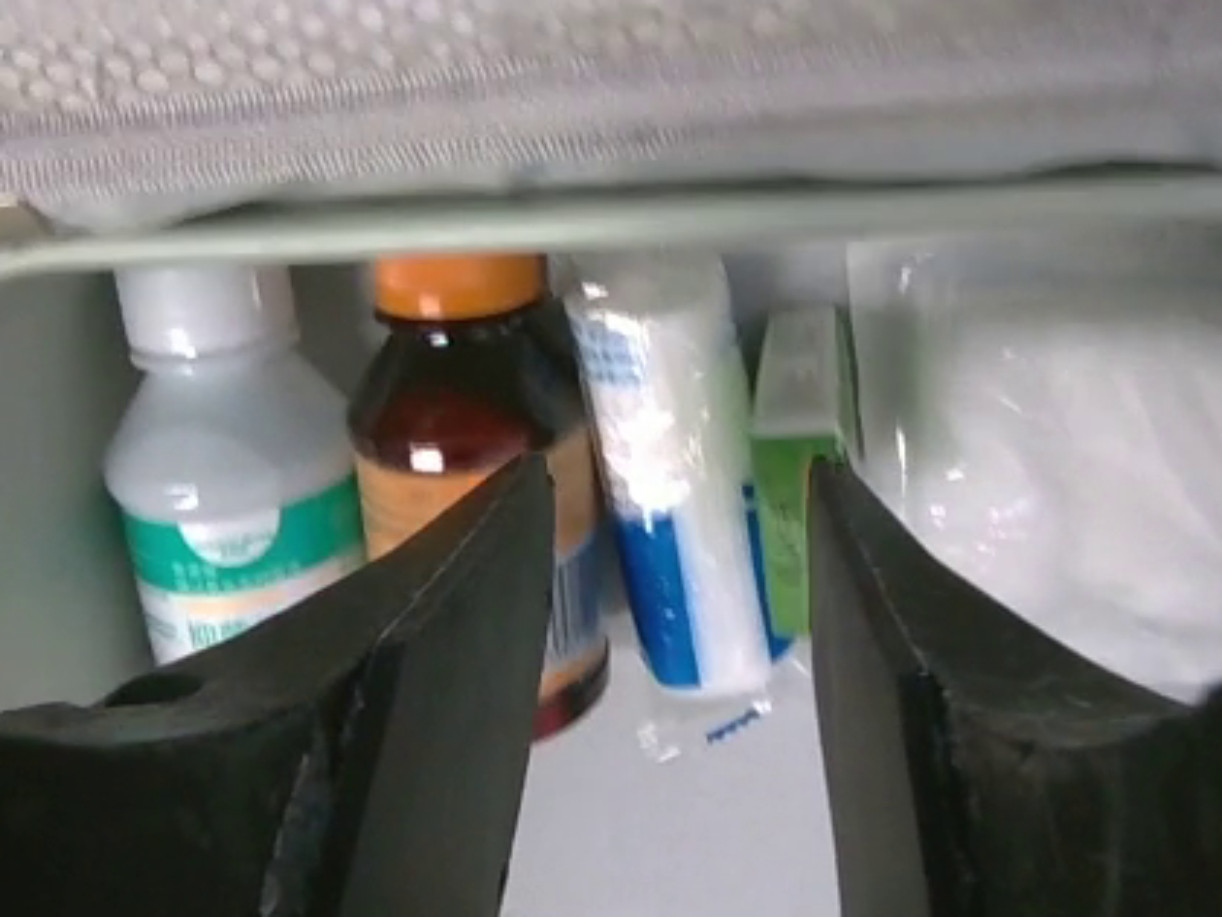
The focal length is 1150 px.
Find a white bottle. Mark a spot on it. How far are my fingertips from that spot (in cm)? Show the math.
Where the fingertips would meet: at (676, 483), depth ≈ 14.9 cm
White bottle: at (234, 490), depth ≈ 19.8 cm
Ahead = object depth − fingertip depth = 19.8 − 14.9 = 4.9 cm
Right of the fingertips ≈ -7.9 cm
Down from the fingertips ≈ 0.8 cm
Total distance = √(ahead² + right² + down²) = √(4.9² + (-7.9)² + 0.8²) = 9.3 cm
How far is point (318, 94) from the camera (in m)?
0.128
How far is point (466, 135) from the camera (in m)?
0.126
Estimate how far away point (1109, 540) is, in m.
0.210
